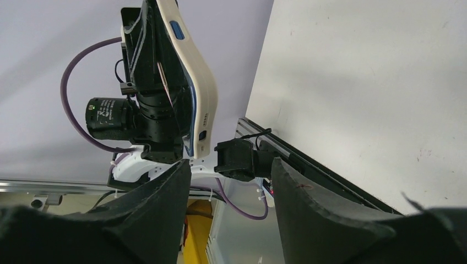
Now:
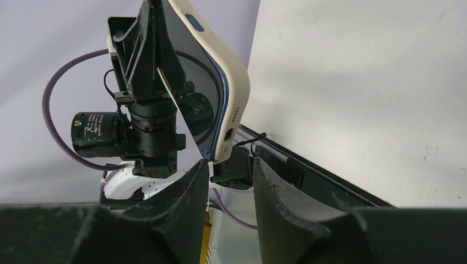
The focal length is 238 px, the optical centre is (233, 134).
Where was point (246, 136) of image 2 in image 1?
[251, 130]
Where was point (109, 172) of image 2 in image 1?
[119, 154]
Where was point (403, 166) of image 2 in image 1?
[397, 167]
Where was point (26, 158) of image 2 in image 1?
[43, 139]
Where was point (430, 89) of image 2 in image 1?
[429, 94]
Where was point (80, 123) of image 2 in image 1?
[93, 107]
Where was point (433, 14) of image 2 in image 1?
[438, 20]
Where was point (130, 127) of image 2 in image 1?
[139, 113]
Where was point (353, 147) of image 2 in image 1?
[352, 146]
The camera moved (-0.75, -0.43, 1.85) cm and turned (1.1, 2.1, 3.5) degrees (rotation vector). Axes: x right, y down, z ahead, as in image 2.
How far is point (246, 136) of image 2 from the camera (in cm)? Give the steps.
Same point in image 1: (251, 130)
Lens distortion: small
Corrected for the turn = (251, 130) rotated by (-1.1, -2.1, -3.5) degrees = (242, 134)
Parallax in x = 242 - 246 = -4 px, too small to triangulate
Estimated depth ~ 68.7 cm
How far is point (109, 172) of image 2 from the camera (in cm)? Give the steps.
Same point in image 1: (119, 154)
Lens distortion: small
Corrected for the turn = (119, 154) rotated by (-1.1, -2.1, -3.5) degrees = (109, 166)
Parallax in y = 166 - 172 = -6 px, too small to triangulate
Estimated depth ~ 40.9 cm
